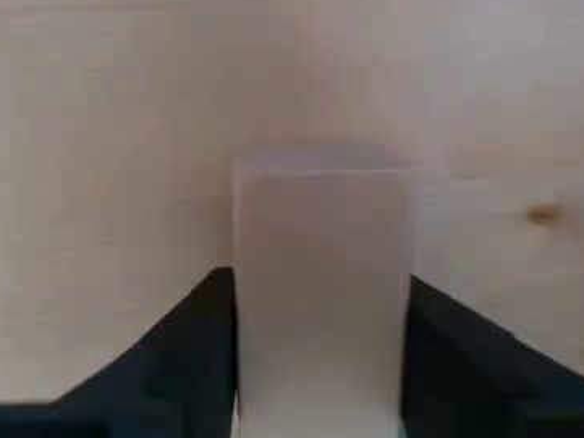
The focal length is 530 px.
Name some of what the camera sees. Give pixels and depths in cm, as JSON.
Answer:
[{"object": "pale tan block", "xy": [321, 299], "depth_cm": 8.7}]

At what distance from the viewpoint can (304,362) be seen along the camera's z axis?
0.296ft

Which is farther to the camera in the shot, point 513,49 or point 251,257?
point 513,49

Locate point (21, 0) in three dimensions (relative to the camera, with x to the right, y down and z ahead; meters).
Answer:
(-0.049, -0.039, 0.090)

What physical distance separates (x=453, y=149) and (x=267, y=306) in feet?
0.187

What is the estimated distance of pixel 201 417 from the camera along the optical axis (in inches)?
2.46

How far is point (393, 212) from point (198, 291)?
0.118 feet

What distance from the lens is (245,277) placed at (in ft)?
0.280

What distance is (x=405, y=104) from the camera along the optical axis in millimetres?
108

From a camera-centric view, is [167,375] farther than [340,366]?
No

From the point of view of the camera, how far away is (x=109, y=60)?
95mm

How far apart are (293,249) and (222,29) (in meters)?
0.044

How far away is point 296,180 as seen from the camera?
8.2cm

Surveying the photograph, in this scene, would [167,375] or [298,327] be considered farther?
[298,327]

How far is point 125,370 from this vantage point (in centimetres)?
6.3

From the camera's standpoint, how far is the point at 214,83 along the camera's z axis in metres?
0.099

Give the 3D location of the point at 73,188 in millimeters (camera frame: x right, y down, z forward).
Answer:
(-42, -6, 100)
